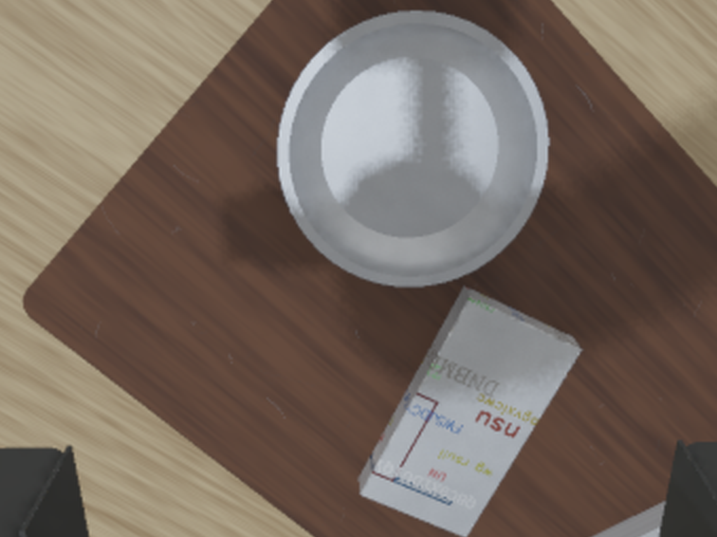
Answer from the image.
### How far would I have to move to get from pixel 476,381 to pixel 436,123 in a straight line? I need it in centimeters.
12.1

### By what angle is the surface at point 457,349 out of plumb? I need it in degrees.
89

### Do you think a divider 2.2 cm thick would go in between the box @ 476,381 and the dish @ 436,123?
no

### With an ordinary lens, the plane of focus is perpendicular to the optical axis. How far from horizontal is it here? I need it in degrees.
16

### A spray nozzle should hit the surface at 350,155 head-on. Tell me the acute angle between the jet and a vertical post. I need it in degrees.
0

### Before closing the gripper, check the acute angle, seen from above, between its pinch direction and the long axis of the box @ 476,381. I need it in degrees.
64

